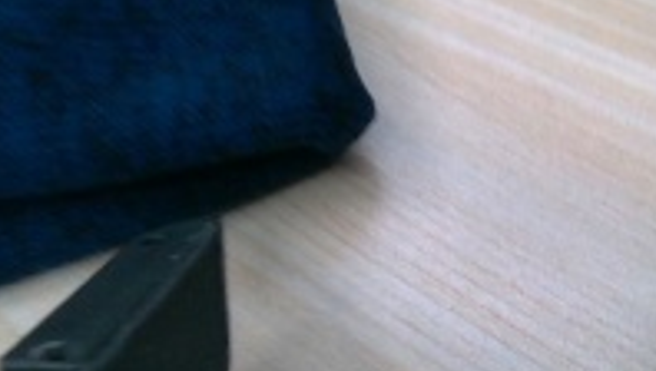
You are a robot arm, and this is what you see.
What is the depth value of point <74, 306>? -> Maybe 0.072 metres.
What is the depth value of point <654, 213>? -> Maybe 0.116 metres.
What is the depth value of point <594, 246>? -> Maybe 0.114 metres.
What is the depth value of point <61, 8>? -> Maybe 0.115 metres.
What is the depth value of point <24, 150>? -> Maybe 0.111 metres.
What is the depth value of point <641, 127>? -> Maybe 0.124 metres.
